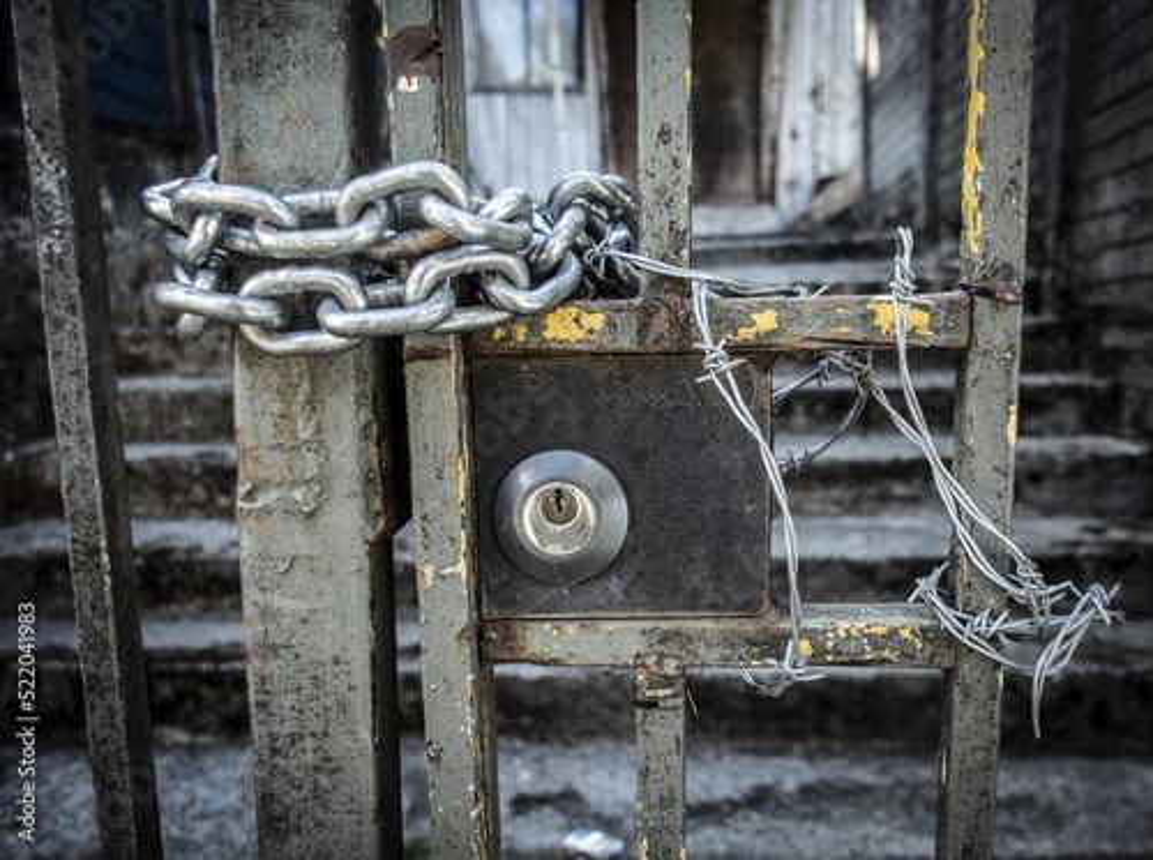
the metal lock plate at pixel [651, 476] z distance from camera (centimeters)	34.0
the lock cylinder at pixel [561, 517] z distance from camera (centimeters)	33.4
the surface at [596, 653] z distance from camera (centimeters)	33.6
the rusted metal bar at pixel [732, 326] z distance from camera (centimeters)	31.8
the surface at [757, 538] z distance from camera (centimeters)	34.1
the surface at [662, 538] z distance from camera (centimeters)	34.1
